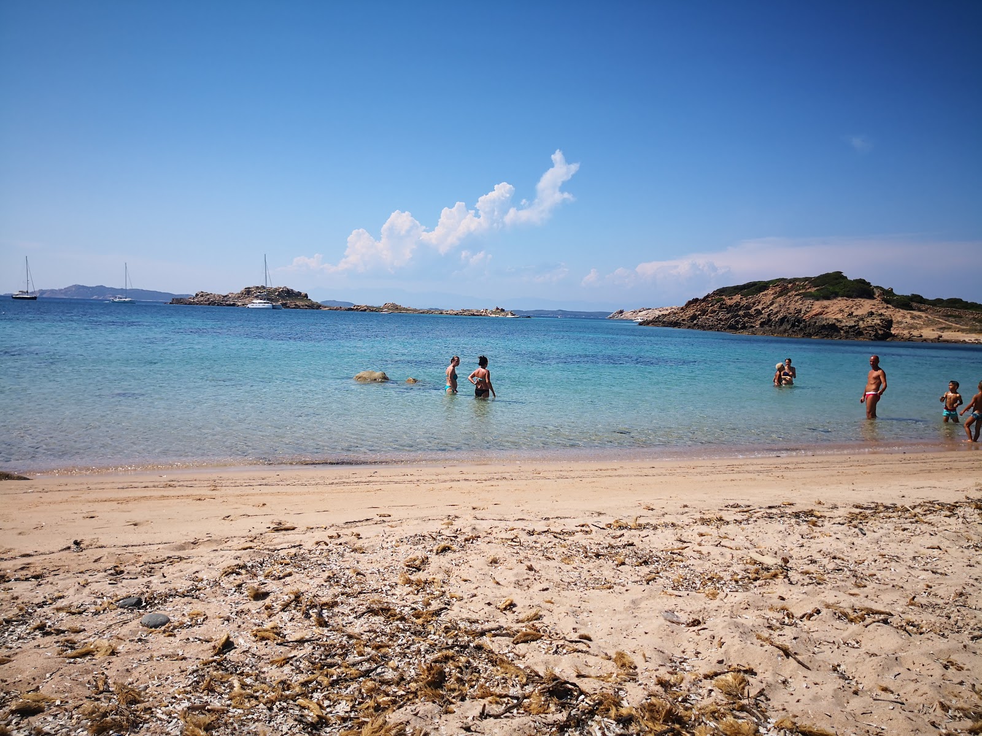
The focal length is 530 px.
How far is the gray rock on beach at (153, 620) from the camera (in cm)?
404.7
